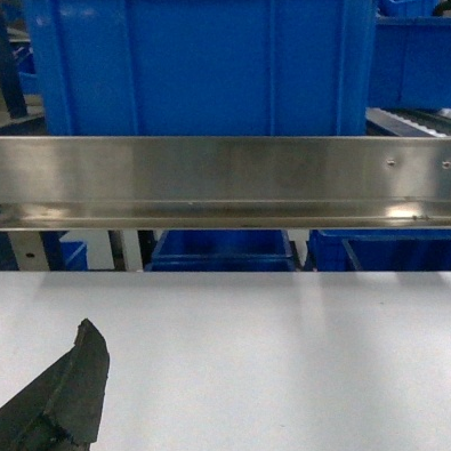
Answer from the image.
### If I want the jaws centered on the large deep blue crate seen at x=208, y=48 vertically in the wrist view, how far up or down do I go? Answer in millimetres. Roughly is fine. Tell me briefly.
8 millimetres up in the wrist view.

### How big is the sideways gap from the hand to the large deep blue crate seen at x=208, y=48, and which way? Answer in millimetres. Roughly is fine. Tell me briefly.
Close to 58 millimetres left.

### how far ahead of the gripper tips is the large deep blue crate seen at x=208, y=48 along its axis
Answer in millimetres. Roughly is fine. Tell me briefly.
Looks like 395 millimetres.

